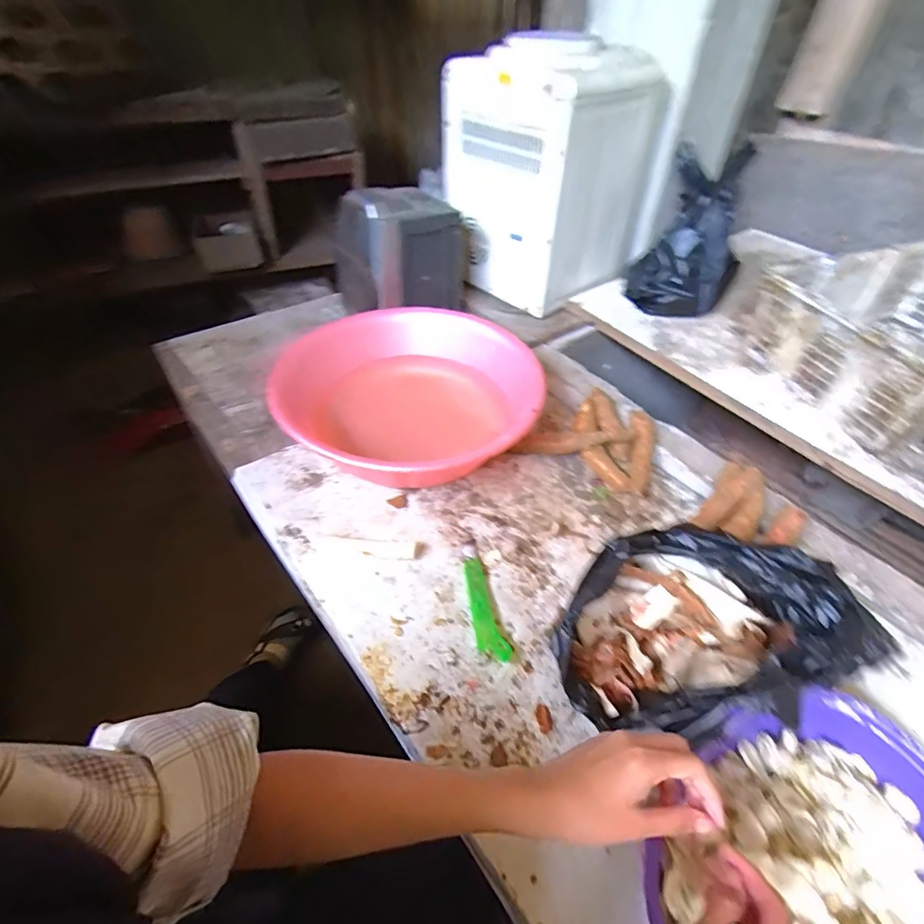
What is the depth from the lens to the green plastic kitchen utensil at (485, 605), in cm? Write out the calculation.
Edges: (465, 558), (504, 663)
True size across the line of sight ≈ 14.1 cm
Apparent size = √((504 - 465)² + (663 - 558)²) = 112 px
Focal length ≈ 480 px
Distance from the camera = focal length · true size / apparent size = 480 · 14.1 / 112 = 60.4 cm
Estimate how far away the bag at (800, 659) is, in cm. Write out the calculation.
Edges: (563, 688), (885, 628)
True size across the line of sight ≈ 34.9 cm
Apparent size = √((885 - 563)² + (688 - 628)²) = 328 px
Distance from the camera = focal length · true size / apparent size = 480 · 34.9 / 328 = 51.1 cm
